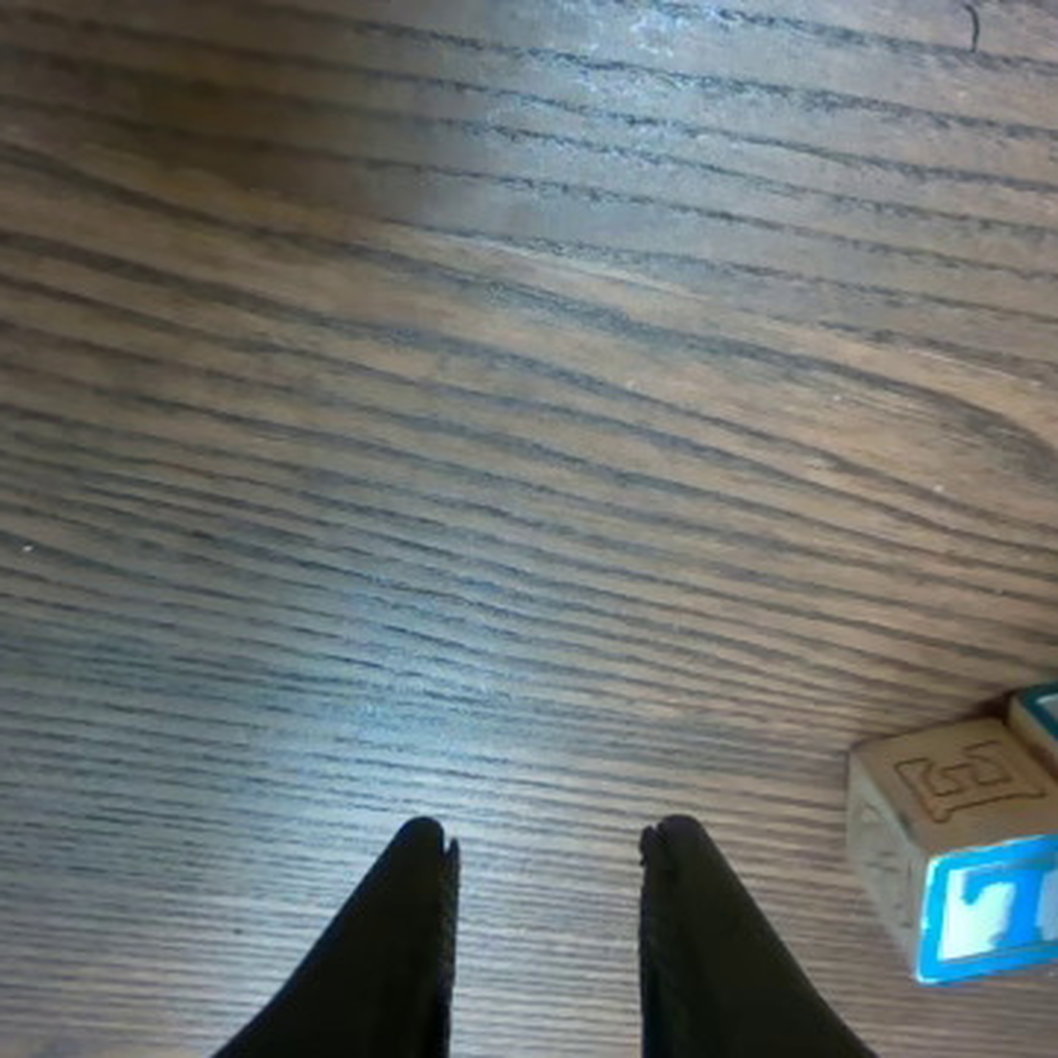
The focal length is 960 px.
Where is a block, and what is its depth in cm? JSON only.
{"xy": [974, 839], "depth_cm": 15.3}
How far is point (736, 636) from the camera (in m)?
0.16
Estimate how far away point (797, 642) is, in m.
0.17
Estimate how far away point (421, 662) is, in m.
0.16
